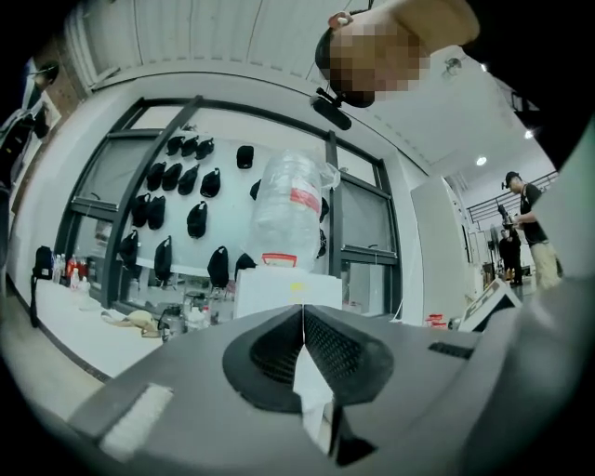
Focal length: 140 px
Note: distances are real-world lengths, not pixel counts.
The straight-line distance between point (408, 191) and point (282, 278) is 1.83 meters.
The depth of point (282, 278) is 0.33 meters.
The estimated depth of point (356, 161) from the camera is 1.71 meters.
